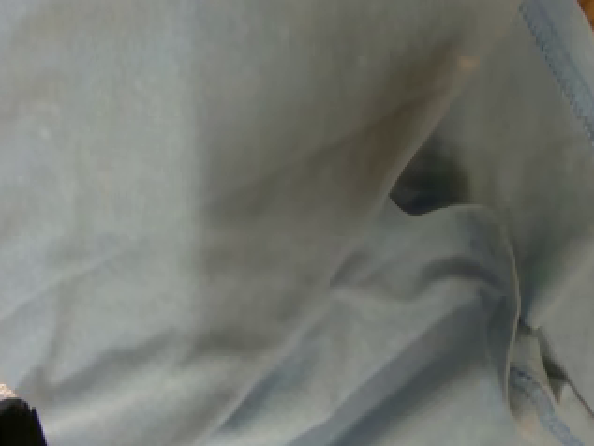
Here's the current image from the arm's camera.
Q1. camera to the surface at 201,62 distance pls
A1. Approximately 0.191 m.

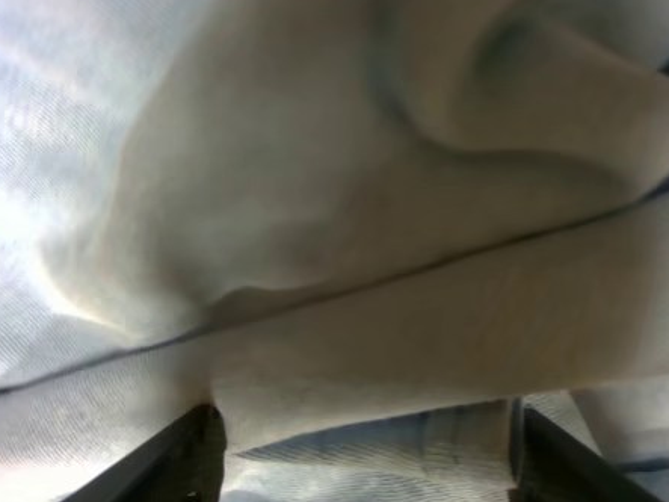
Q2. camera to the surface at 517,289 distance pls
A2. Approximately 0.084 m.

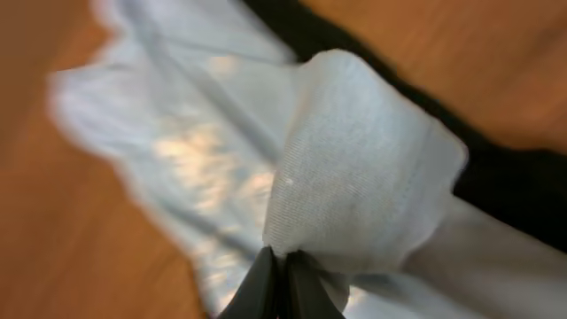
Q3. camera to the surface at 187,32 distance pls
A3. Approximately 0.253 m.

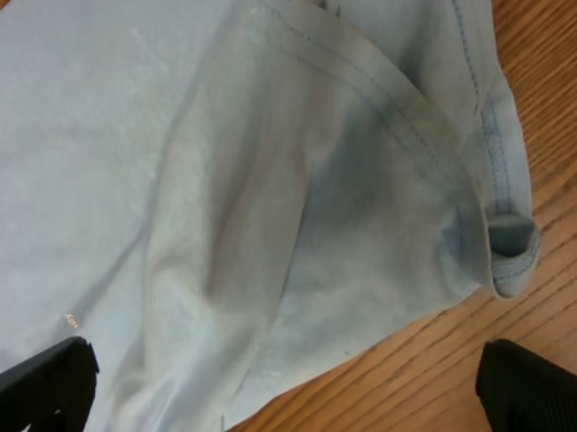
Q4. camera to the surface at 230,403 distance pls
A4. Approximately 0.239 m.

